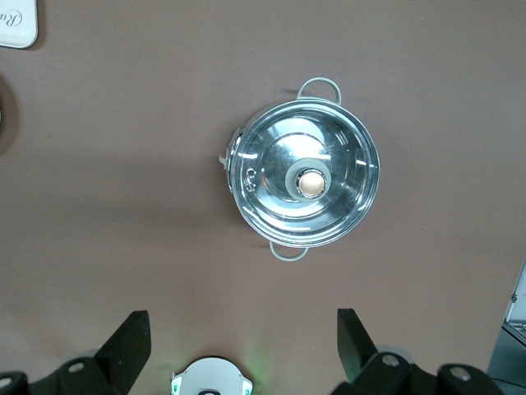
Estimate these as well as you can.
How far is the pot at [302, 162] displaced sideways from the gripper fingers? (Unit: centimetres)
Right by 6.9 cm.

